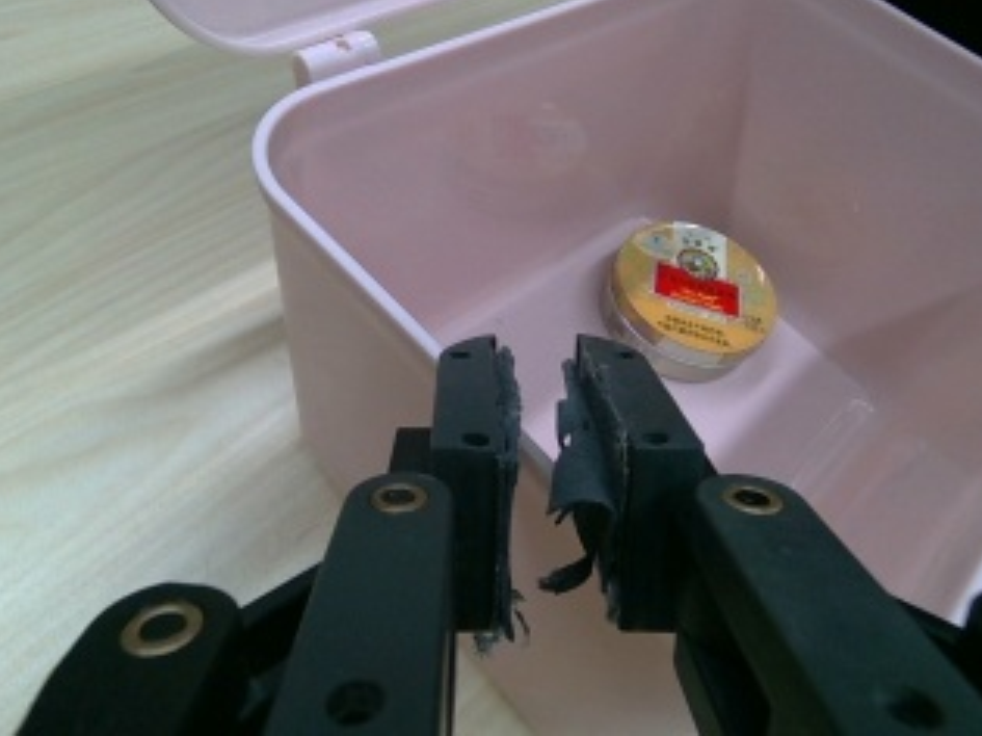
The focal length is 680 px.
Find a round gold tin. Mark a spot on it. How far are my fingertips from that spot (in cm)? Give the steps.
Where the fingertips would meet: pixel (537, 406), depth ≈ 11.4 cm
Round gold tin: pixel (687, 291), depth ≈ 27.5 cm
Ahead = object depth − fingertip depth = 27.5 − 11.4 = 16.1 cm
Right of the fingertips ≈ 7.5 cm
Down from the fingertips ≈ -3.6 cm
Total distance = √(ahead² + right² + down²) = √(16.1² + 7.5² + (-3.6)²) = 18.1 cm
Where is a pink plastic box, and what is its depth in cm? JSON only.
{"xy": [768, 113], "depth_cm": 26.5}
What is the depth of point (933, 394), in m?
0.266
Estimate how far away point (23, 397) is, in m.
0.230
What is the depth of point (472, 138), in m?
0.203
